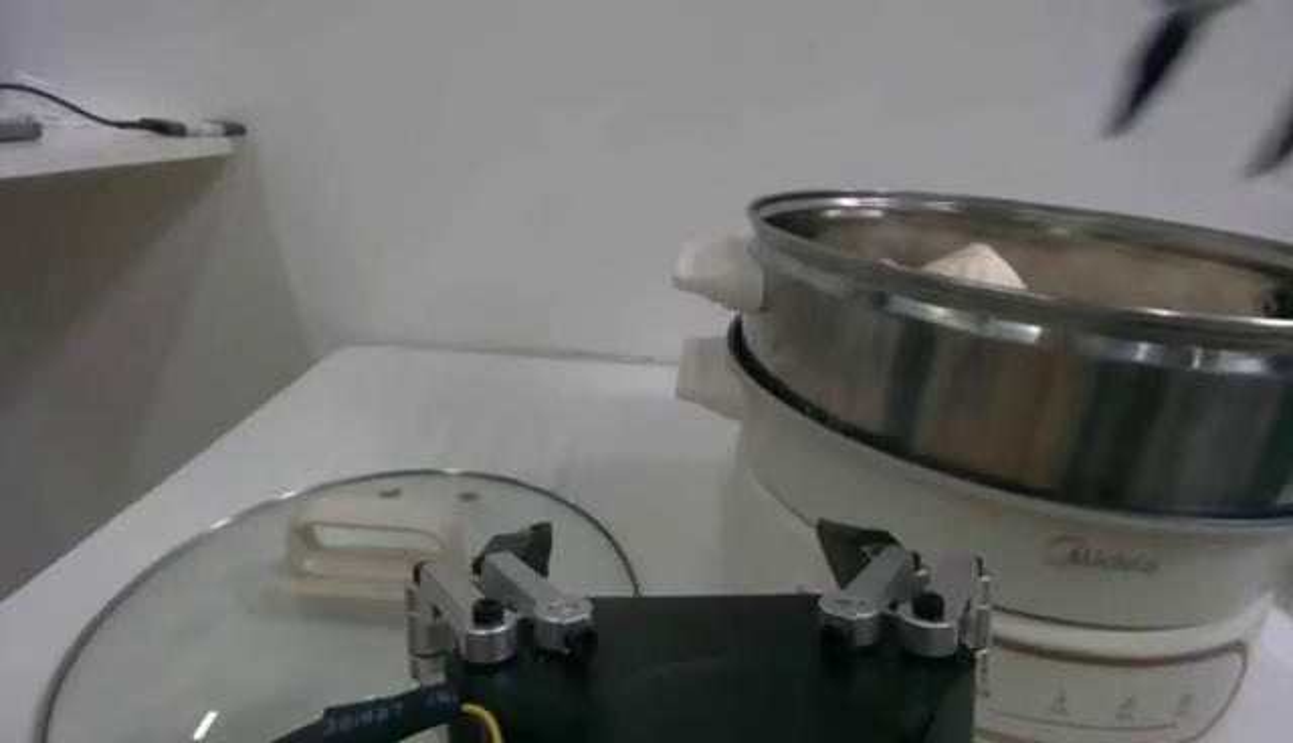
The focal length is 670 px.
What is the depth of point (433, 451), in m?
0.527
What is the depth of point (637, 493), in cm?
49.1
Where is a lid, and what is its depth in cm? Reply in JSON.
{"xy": [249, 634], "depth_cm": 34.6}
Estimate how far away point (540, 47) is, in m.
0.610
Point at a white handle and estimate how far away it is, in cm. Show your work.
Position in the image: (716, 271)
Endpoints: (675, 273), (760, 273)
Apparent size = 760 − 675 = 85 px
True size ≈ 4.2 cm
Depth = focal length × true size ÷ apparent size = 670 × 4.2 ÷ 85 = 33.1 cm
